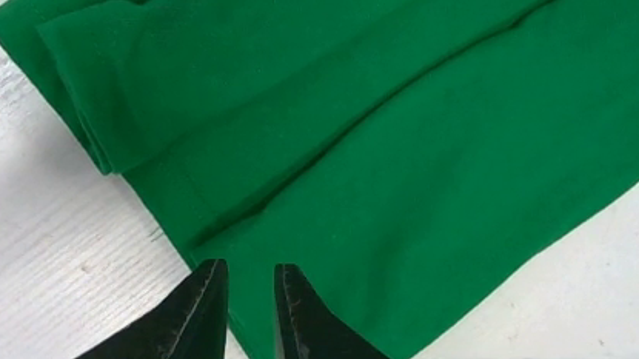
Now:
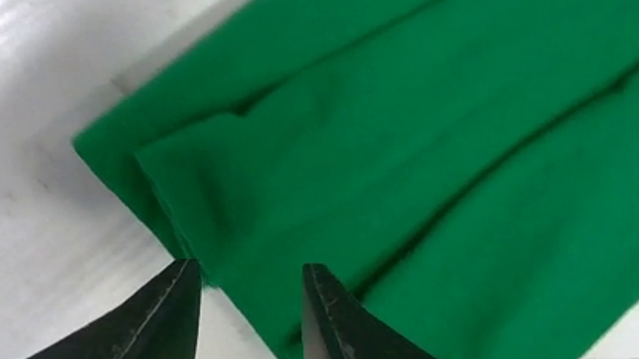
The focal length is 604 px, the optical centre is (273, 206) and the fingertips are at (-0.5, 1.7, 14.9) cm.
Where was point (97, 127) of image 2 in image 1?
[7, 5]
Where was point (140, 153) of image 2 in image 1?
[42, 27]
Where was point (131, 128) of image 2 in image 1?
[37, 8]
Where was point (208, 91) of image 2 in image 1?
out of view
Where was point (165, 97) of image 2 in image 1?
out of view
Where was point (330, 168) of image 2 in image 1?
[230, 67]
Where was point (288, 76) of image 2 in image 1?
out of view
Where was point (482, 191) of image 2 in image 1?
[386, 112]
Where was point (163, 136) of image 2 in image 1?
[65, 14]
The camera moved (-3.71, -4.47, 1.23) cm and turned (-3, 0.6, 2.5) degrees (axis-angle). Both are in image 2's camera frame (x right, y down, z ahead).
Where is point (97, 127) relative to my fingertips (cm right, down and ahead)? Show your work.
In image 1: (7, 5)
Lens distortion: small
Without the rotation = (7, 5) rotated by (3, -0.6, -2.5) degrees = (-15, -20)
Disparity in y = -20 - 127 = -147 px
Pixels from centre = -20 - 206 = -226 px
Depth = (focal length × move down - pixels from centre × move ahead) / disparity = (604 × (-4.47) - (-226) × 1.23) / (-147) = (-2699.88 - (-277.98)) / (-147) = -2421.9 / (-147) = 16.5 cm
Right of the camera = (x - centre x) × depth / focal length = (97 - 273) × 16.5 / 604 = -4.8 cm
Down from the camera = (y - centre y) × depth / focal length = (127 - 206) × 16.5 / 604 = -2.2 cm
Offset = (right, down, depth) - fingertips = (-4.8, -2.2, 16.5) - (-0.5, 1.7, 14.9) = (-4.3, -3.9, 1.6) cm
Between the fingers? no
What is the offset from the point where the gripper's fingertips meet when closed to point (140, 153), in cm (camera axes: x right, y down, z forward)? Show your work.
In image 1: (42, 27)
Lens distortion: small
Without the rotation = (42, 27) rotated by (3, -0.6, -2.5) degrees = (22, 2)
Disparity in y = 2 - 153 = -151 px
Pixels from centre = 2 - 206 = -204 px
Depth = (focal length × move down - pixels from centre × move ahead) / disparity = (604 × (-4.47) - (-204) × 1.23) / (-151) = (-2699.88 - (-250.92)) / (-151) = -2448.96 / (-151) = 16.2 cm
Right of the camera = (x - centre x) × depth / focal length = (140 - 273) × 16.2 / 604 = -3.6 cm
Down from the camera = (y - centre y) × depth / focal length = (153 - 206) × 16.2 / 604 = -1.4 cm
Offset = (right, down, depth) - fingertips = (-3.6, -1.4, 16.2) - (-0.5, 1.7, 14.9) = (-3.1, -3.1, 1.3) cm
Between the fingers? no
